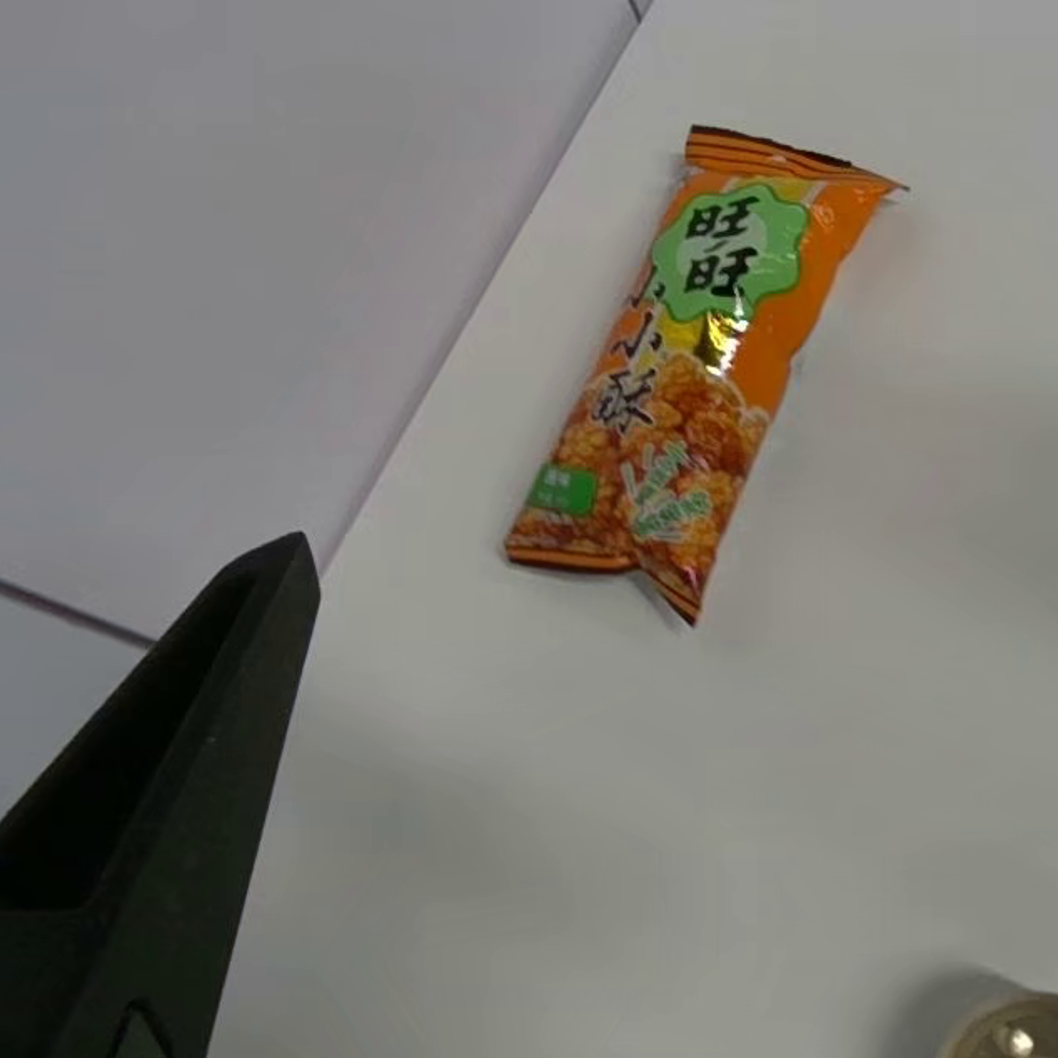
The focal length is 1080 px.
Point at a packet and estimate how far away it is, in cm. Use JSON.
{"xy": [649, 461], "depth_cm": 42.1}
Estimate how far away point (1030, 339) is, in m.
0.432
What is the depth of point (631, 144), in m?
0.536
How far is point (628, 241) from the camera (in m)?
0.517
